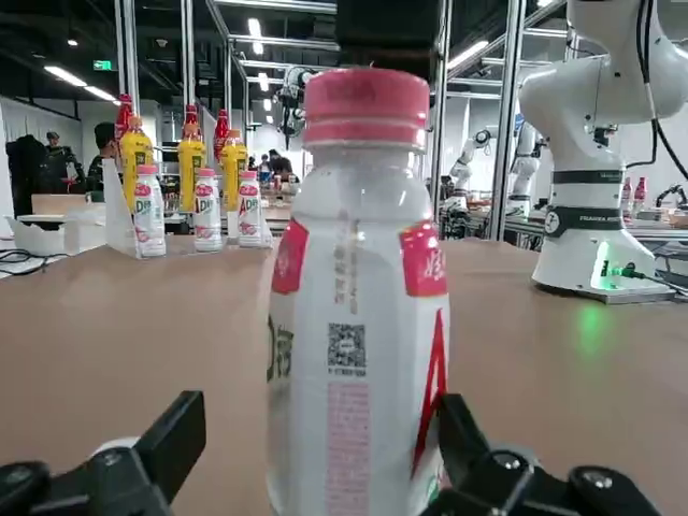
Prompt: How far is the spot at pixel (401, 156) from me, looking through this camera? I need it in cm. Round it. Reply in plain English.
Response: Around 12 cm.

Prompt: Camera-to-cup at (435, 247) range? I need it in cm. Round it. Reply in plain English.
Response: I don't see any cup in this image.

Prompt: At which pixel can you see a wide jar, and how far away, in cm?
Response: I don't see any wide jar in this image.

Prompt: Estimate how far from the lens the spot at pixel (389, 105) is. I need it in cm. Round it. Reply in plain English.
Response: Looks like 12 cm.

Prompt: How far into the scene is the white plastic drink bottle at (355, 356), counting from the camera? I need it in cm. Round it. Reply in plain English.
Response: That's 12 cm.

